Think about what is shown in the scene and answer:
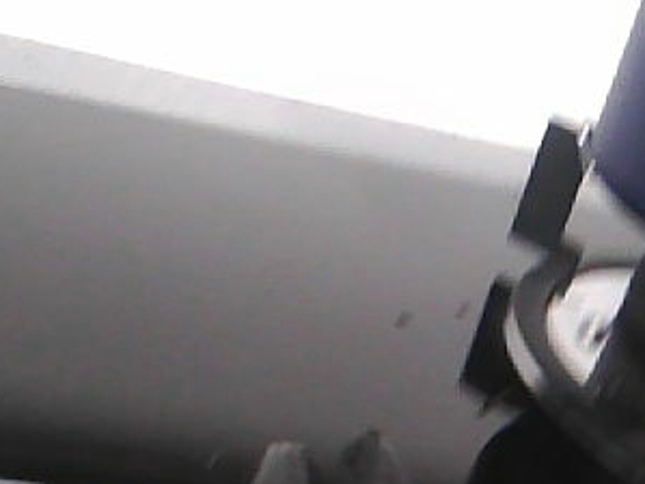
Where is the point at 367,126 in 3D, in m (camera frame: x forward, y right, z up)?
(0.555, 0.024, 0.061)

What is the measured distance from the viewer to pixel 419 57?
1.882 feet

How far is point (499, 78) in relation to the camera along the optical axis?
0.582 meters

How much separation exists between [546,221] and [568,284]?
0.083 ft

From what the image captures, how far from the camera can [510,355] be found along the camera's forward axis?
0.354m

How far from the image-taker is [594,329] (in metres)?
0.362

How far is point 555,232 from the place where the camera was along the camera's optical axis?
400 millimetres

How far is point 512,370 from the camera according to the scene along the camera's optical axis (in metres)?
0.345

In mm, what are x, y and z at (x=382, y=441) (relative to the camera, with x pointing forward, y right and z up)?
(289, 16, -54)

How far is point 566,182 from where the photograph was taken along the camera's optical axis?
0.392m

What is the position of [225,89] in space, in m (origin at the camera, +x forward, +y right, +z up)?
(0.554, -0.051, 0.080)

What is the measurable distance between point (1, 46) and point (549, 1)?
0.284 metres

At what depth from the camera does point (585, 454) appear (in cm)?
31.0

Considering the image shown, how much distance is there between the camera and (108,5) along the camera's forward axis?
550mm
